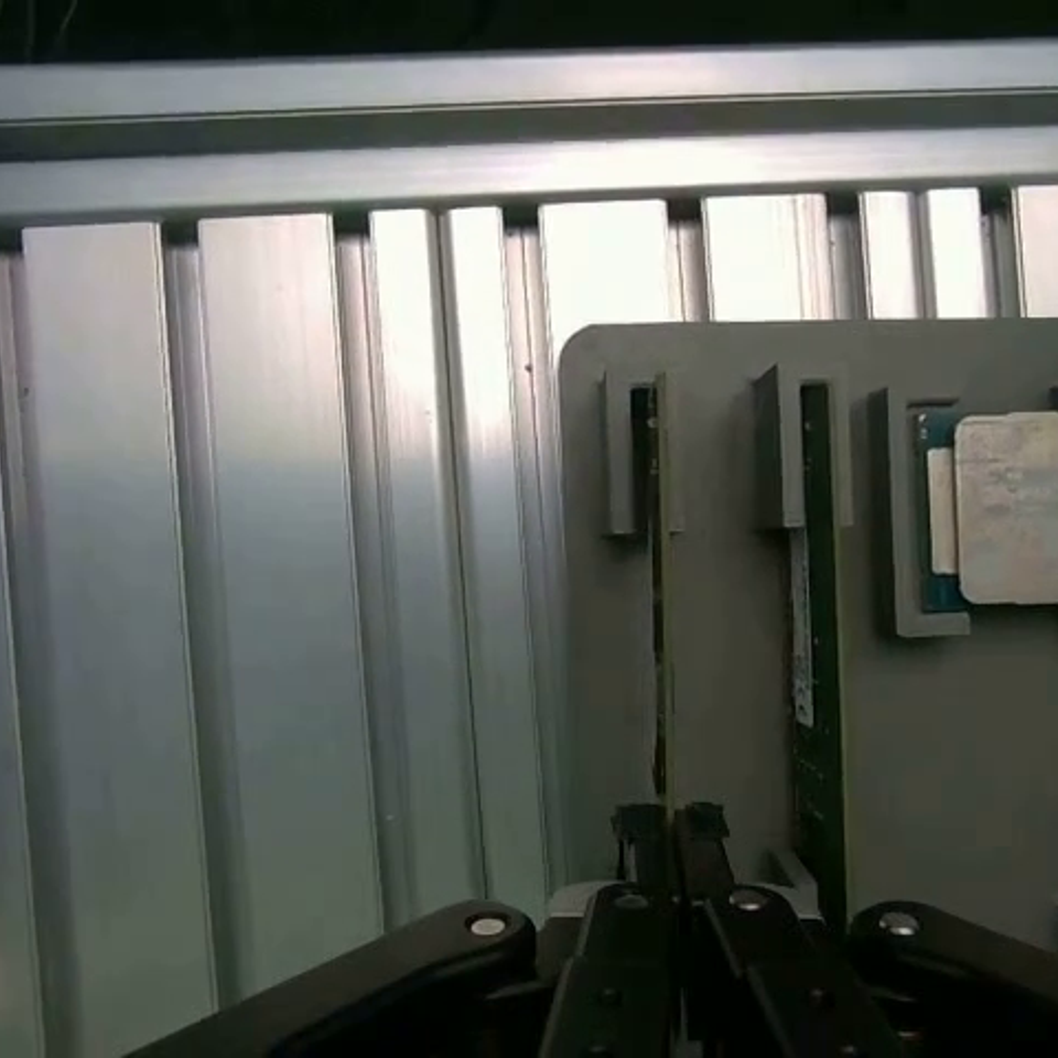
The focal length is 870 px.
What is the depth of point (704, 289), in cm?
21.3
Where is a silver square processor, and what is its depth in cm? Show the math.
Location: (1043, 505)
Edges: (1042, 413), (1042, 602)
Apparent size = 602 - 413 = 189 px
Real size ≈ 4.3 cm
Depth = focal length · real size / apparent size = 870 · 4.3 / 189 = 19.8 cm
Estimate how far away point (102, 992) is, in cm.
19.8
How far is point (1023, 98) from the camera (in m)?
0.219
